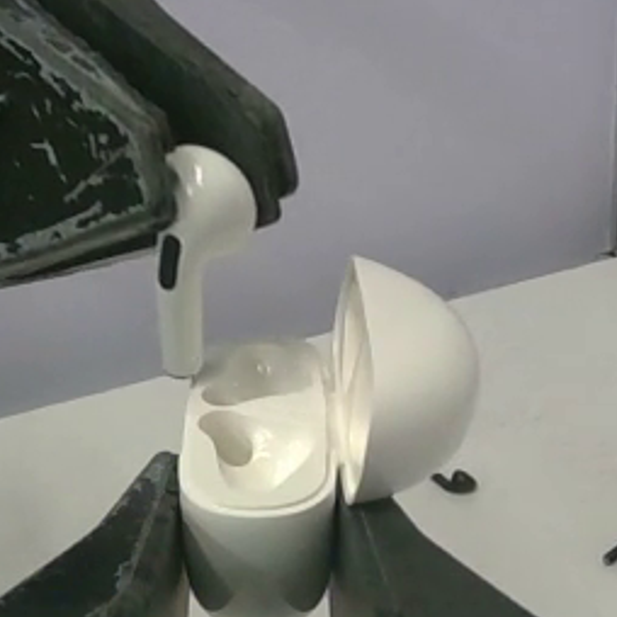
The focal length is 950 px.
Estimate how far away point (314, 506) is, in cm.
11.6
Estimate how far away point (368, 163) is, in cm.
83.0
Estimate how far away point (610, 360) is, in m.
0.70
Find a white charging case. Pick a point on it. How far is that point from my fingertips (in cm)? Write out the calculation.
Where the fingertips would meet: pixel (261, 475), depth: about 14.9 cm
White charging case: pixel (292, 428), depth: about 12.5 cm
Forward = object depth - fingertip depth = 12.5 - 14.9 = -2.4 cm
Right of the fingertips: about 0.4 cm
Down from the fingertips: about -0.9 cm
Straight-line distance = sqrt(forward^2 + right^2 + down^2) = sqrt((-2.4)^2 + 0.4^2 + (-0.9)^2) = 2.6 cm
